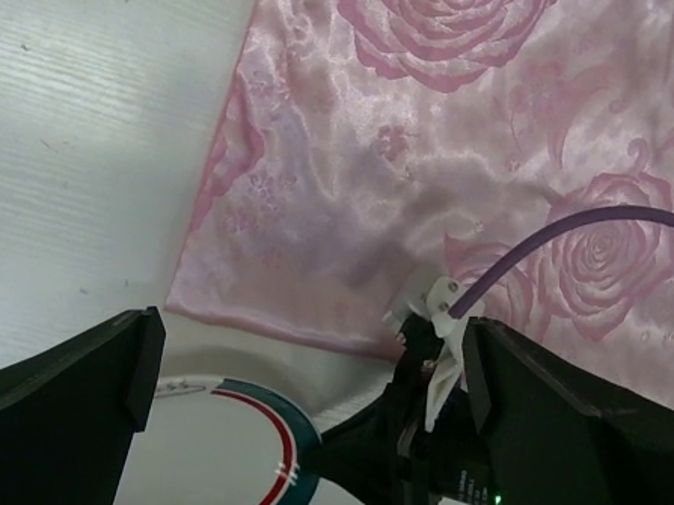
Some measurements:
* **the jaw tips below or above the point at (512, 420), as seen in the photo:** above
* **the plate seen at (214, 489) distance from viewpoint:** 43.5 cm
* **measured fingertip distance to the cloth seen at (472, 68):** 31.1 cm
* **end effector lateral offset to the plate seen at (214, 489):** left: 8.2 cm
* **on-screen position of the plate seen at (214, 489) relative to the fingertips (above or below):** below
